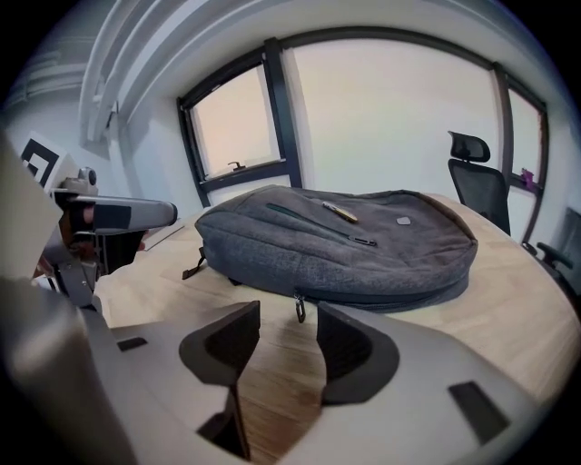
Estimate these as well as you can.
Input: Compute the depth of the spot at pixel x=361, y=208 in camera coordinates. Give it in inches.
Output: 10.6
Input: What's the range from the camera to the spot at pixel x=346, y=215? Give it in inches.
Output: 8.8
Input: From the camera, how far is the spot at pixel x=287, y=224? Give it in inches.
Output: 6.8
Input: Depth check: which is nearer the camera, the spot at pixel x=310, y=352 or the spot at pixel x=305, y=134?
Output: spot at pixel x=310, y=352
Input: How far back from the lens is the spot at pixel x=221, y=143? Give it in inches.
Output: 34.7
Input: Estimate how far from the lens the spot at pixel x=339, y=115 is. Give it in inches.
Output: 24.0
Input: What is the direct line distance between the spot at pixel x=310, y=352 and the spot at pixel x=339, y=115? Give it in inches.
Output: 38.3
